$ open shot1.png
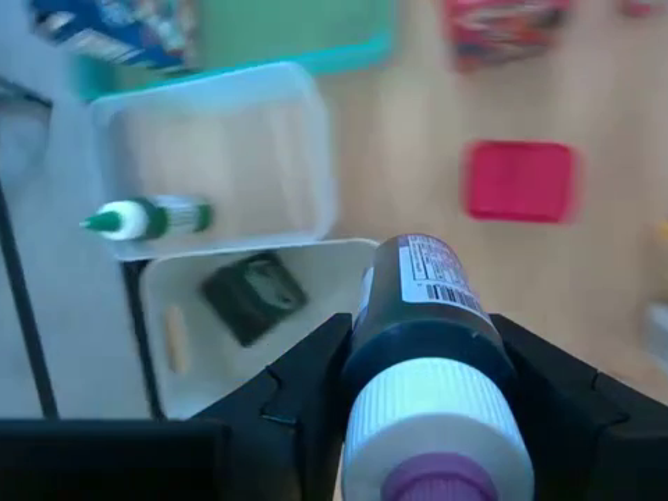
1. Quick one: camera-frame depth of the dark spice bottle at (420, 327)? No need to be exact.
It's 0.08 metres away.
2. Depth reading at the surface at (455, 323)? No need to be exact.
The depth is 0.08 metres.
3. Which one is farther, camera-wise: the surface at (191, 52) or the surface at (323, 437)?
The more distant is the surface at (191, 52).
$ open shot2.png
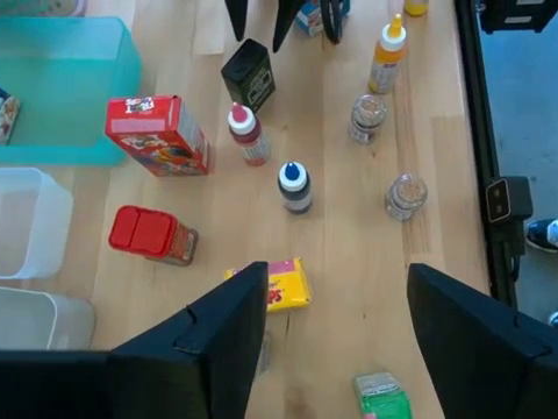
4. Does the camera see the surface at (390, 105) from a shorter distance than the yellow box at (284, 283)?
No
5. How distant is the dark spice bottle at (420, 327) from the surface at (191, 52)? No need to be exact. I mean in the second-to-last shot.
~0.38 metres
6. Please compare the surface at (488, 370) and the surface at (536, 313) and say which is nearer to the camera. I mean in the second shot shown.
The surface at (488, 370) is in front.
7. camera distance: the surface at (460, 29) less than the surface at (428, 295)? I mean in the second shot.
No
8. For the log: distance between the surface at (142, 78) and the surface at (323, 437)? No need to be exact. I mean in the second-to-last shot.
About 0.39 metres, straight-line.
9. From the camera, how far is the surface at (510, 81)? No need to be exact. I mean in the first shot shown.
Close to 0.33 metres.
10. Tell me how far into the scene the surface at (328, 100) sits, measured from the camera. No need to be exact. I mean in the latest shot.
Around 0.51 metres.
